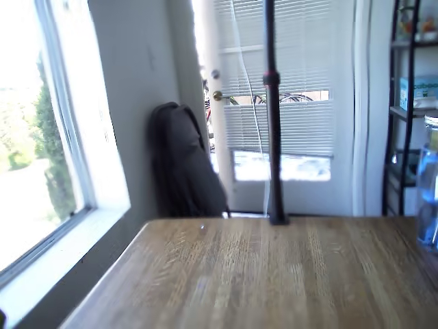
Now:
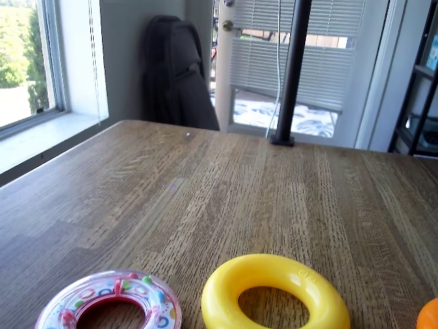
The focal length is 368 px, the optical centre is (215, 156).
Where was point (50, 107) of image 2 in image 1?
[79, 208]
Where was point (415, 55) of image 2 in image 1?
[388, 97]
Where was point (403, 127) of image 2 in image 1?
[391, 163]
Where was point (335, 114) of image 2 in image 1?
[328, 159]
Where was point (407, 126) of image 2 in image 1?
[394, 161]
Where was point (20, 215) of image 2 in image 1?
out of view
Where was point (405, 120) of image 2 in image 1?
[391, 156]
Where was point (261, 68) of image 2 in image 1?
[253, 128]
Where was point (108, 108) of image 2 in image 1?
[130, 201]
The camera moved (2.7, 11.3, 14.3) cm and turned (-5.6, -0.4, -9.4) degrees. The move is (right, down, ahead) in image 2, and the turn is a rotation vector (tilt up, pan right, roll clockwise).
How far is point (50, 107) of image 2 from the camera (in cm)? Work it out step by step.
In image 1: (79, 208)
Lens distortion: small
With the camera's turn undone = (79, 208) rotated by (5.6, 0.4, 9.4) degrees = (79, 149)
Disparity in y = 149 − 107 = 42 px
Pixels from centre = 149 − 156 = -7 px
Depth = (focal length × move down − pixels from centre × move ahead) ÷ disparity = (368 × 11.3 − (-7) × 14.3) ÷ 42 = (4158.4 − (-100.1)) ÷ 42 = 4258.5 ÷ 42 = 101.4 cm
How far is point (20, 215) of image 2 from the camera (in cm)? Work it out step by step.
In image 1: out of view, so can't triangulate
Depth by eye ≈ 35.1 cm
